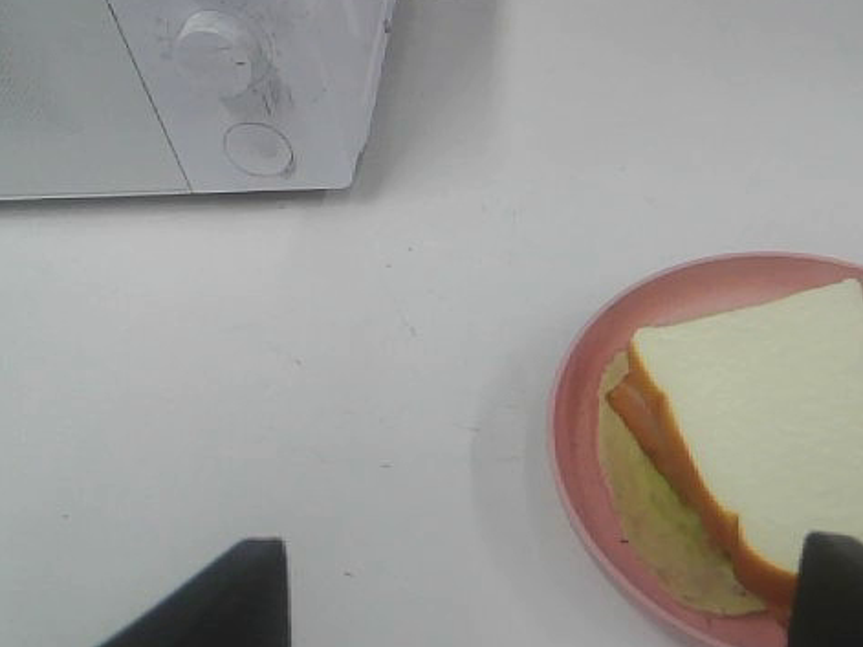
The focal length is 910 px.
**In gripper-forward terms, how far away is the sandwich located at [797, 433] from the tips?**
22.1 centimeters

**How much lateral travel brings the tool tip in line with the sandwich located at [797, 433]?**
right by 10.5 centimeters

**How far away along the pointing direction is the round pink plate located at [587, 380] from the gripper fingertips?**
28.6 centimeters

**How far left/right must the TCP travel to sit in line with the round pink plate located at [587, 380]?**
right by 2.7 centimeters

